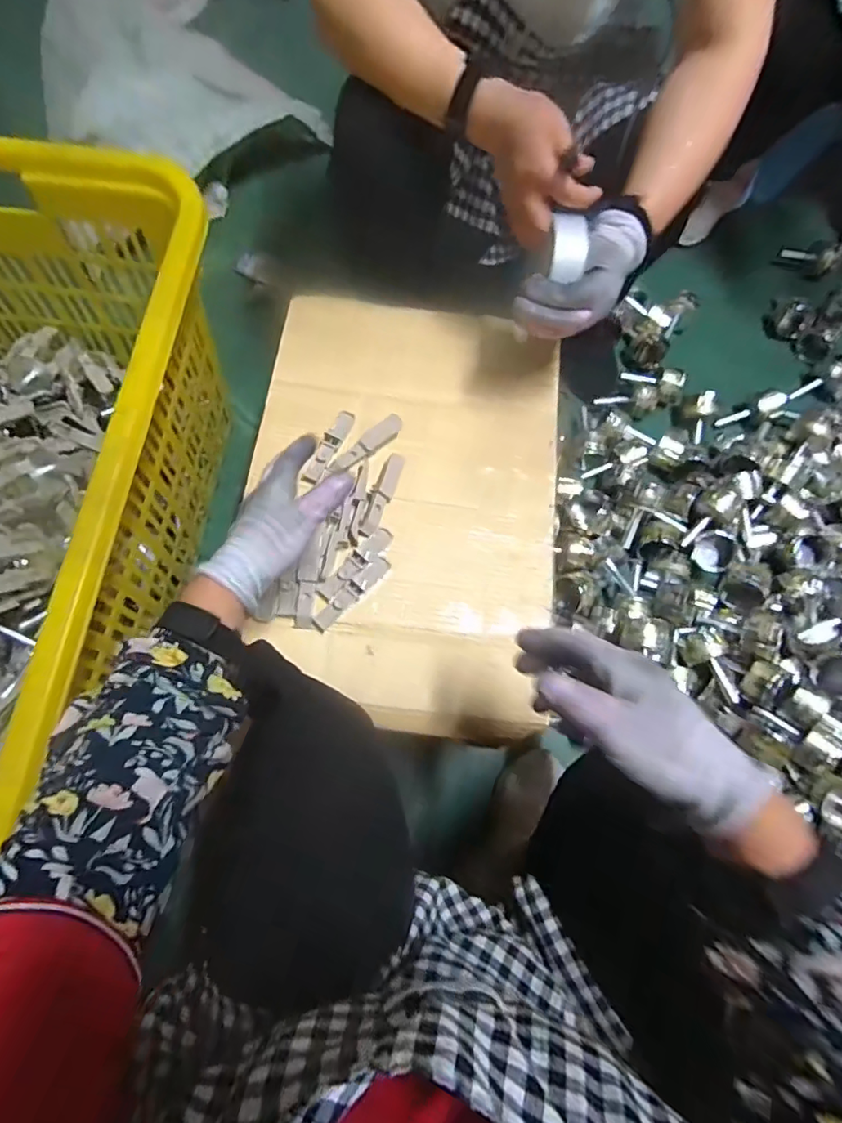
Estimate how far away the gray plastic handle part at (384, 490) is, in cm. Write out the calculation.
Opposite edges: (399, 455), (362, 536)
Actual span ~ 9.9 cm
Apparent span = sqrt((399 - 362)**2 + (536 - 455)**2) = 89 px
Focal length ~ 540 px
Depth = focal length * actual span / apparent span = 540 * 9.9 / 89 = 60.1 cm
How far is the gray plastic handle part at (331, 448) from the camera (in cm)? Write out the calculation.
Opposite edges: (348, 412), (308, 484)
Actual span ~ 9.5 cm
Apparent span = sqrt((348 - 308)**2 + (484 - 412)**2) = 82 px
Depth = focal length * actual span / apparent span = 540 * 9.5 / 82 = 62.6 cm
